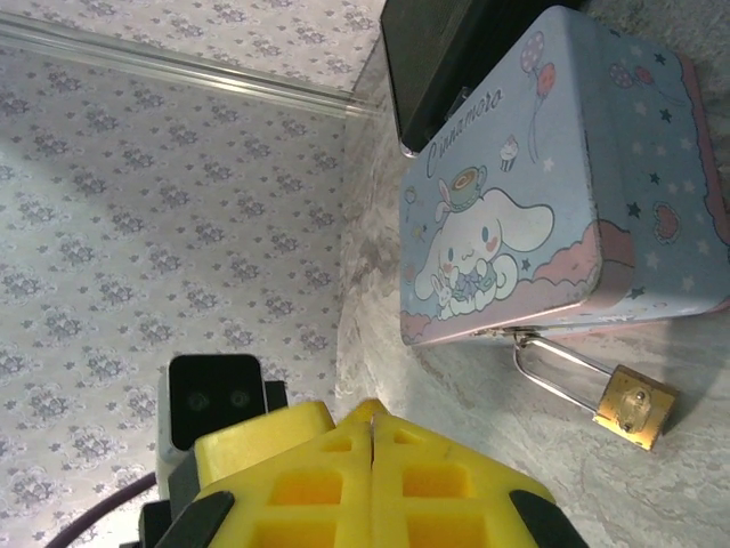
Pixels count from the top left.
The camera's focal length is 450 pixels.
The 3D distance between the pastel cartoon tin at x=548, y=194 and the brass padlock at x=635, y=405 comes to 10.3 cm.
The camera sees the brass padlock at x=635, y=405 at a depth of 19.5 cm.
Seen from the camera, point x=535, y=209 lies at a depth of 18.5 cm.
Of point x=107, y=522 and the pastel cartoon tin at x=548, y=194, the lower depth value goes to the pastel cartoon tin at x=548, y=194.
Of point x=49, y=489 and point x=83, y=117, the one nearer the lens is point x=49, y=489.
Relative to the camera, point x=242, y=320 sits at a depth of 73.9 cm.
